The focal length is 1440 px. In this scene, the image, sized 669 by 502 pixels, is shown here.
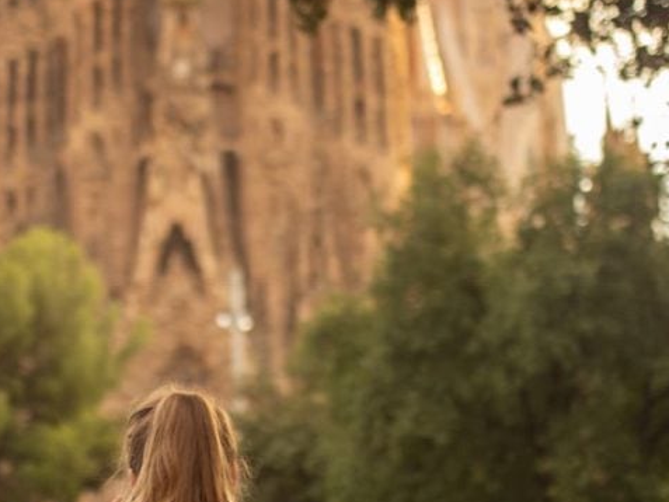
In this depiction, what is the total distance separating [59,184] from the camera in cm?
3767

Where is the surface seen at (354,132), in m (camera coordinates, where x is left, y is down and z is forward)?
(-0.50, -3.09, 38.05)

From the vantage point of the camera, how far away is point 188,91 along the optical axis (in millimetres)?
35984

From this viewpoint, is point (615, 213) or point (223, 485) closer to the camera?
point (223, 485)

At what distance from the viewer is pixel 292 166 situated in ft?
121

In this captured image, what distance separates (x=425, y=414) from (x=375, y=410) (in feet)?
2.64

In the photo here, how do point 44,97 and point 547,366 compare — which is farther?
point 44,97

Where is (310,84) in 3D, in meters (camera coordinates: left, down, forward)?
(0.63, -4.29, 37.66)

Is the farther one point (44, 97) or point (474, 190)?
point (44, 97)

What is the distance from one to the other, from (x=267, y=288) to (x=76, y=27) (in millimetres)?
8727

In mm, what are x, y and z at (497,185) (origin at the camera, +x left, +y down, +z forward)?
(-1854, -742, 16835)

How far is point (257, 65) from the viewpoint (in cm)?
3709

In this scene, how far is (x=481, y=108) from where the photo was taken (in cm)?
4514

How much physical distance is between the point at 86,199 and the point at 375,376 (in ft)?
71.8

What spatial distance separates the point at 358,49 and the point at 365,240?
16.7ft

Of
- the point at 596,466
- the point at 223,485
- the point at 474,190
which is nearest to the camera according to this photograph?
the point at 223,485

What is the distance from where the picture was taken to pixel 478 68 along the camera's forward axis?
46959 millimetres

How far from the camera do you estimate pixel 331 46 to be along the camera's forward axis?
38301 millimetres

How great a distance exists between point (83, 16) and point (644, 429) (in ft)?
85.9

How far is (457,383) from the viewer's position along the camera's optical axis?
15.1 m

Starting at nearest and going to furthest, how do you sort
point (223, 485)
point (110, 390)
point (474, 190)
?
point (223, 485), point (474, 190), point (110, 390)

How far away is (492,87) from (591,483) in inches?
1301

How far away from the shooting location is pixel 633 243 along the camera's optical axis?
1508 centimetres
